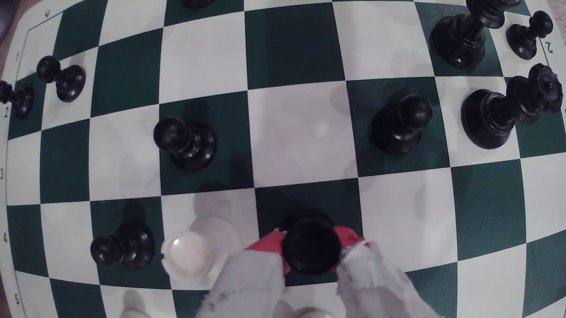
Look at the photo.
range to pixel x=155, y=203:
132mm.
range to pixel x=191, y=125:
129mm.
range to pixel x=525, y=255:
123mm.
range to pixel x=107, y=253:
100mm.
